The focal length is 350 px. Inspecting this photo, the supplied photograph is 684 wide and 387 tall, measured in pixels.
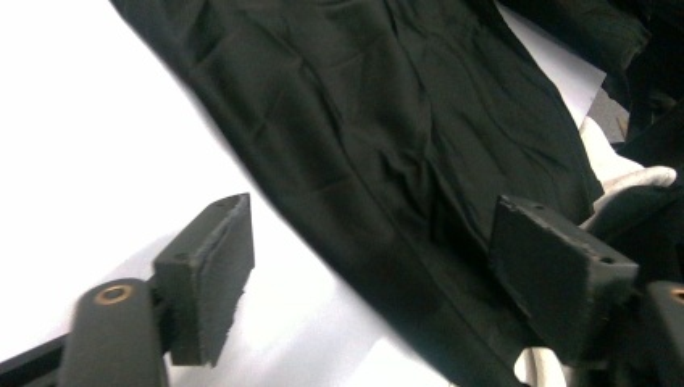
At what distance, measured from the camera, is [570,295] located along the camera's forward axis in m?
0.071

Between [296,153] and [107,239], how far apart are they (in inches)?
2.42

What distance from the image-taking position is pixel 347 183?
124mm

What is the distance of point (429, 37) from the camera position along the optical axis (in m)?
0.182

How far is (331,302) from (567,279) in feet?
0.224

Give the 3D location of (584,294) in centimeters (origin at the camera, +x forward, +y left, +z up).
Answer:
(6.8, -4.7, -2.0)

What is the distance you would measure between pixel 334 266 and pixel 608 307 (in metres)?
0.076

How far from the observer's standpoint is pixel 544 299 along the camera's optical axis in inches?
3.11

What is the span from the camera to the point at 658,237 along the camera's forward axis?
268 mm

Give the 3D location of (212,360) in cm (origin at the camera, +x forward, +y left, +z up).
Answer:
(6.9, 2.6, -3.3)

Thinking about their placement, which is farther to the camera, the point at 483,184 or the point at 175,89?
the point at 483,184

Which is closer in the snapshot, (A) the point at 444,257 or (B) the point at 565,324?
(B) the point at 565,324

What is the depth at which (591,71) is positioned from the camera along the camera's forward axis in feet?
0.784

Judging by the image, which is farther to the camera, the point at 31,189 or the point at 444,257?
the point at 444,257

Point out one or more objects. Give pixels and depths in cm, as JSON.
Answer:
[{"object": "trouser leg", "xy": [387, 162], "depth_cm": 13.8}]

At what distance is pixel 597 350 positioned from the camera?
0.069m

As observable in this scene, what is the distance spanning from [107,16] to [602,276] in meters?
0.164

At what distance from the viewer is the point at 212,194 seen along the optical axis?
0.112 metres
